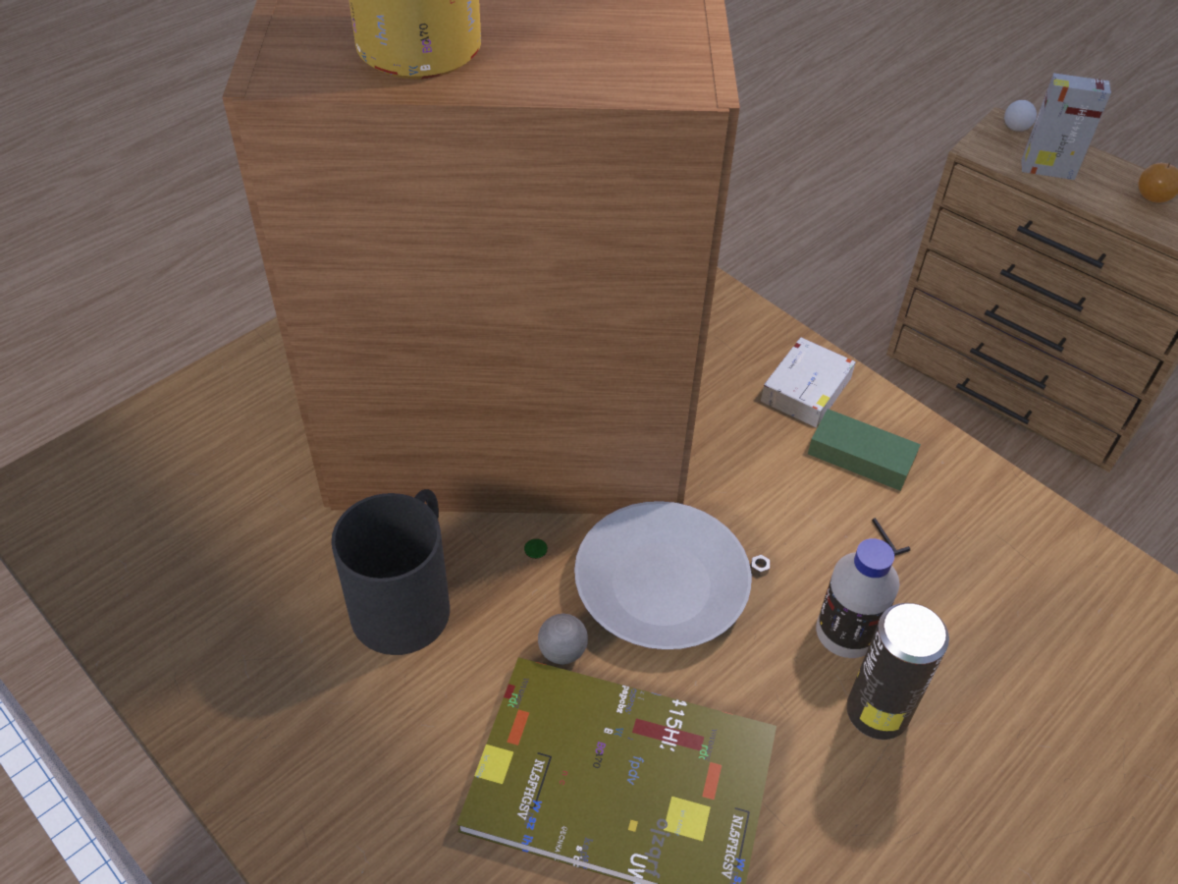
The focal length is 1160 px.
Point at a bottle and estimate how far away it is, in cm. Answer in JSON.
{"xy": [857, 598], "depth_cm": 94.8}
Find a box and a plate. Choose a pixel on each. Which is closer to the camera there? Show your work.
Box: at (807, 381), depth ~ 118.8 cm
Plate: at (663, 575), depth ~ 105.8 cm
Depths: 105.8 < 118.8
Answer: plate
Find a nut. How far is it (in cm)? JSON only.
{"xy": [760, 561], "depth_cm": 107.1}
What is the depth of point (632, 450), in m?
1.03
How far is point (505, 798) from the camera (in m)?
0.91
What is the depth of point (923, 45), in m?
3.40
